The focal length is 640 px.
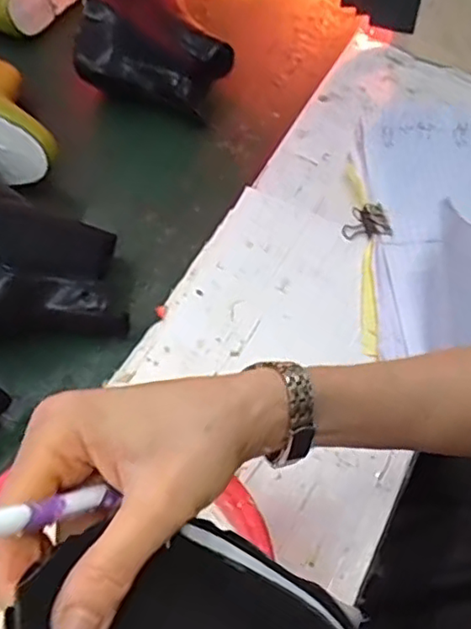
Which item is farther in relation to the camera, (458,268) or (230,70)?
(230,70)

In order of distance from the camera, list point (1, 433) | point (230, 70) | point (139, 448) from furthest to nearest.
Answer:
1. point (230, 70)
2. point (1, 433)
3. point (139, 448)

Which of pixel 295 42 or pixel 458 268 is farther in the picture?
pixel 295 42

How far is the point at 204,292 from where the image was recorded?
566 millimetres

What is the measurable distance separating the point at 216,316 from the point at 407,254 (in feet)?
0.590

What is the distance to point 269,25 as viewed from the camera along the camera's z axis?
84.0cm

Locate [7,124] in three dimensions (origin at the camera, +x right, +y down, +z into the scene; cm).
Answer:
(-20.9, -17.5, 64.0)

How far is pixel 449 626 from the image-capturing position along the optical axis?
0.446 metres

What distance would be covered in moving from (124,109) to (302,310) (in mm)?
325

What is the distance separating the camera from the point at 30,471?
0.256 meters

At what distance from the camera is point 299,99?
0.739 metres

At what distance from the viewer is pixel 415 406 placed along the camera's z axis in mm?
321

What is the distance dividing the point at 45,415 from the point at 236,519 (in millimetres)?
178

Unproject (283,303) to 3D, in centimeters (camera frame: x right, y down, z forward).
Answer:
(4.3, -0.8, 55.7)

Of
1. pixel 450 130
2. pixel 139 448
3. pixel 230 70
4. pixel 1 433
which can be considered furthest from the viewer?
pixel 230 70

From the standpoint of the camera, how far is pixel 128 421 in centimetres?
26.2

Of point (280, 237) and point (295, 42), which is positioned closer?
point (280, 237)

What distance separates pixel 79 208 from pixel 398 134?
32.7 centimetres

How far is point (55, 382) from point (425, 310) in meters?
0.322

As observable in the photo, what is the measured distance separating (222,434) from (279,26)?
708 mm

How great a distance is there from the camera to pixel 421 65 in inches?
28.76

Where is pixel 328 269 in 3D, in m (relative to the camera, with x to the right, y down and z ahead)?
(0.084, -0.040, 0.572)

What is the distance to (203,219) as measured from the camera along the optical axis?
652 mm
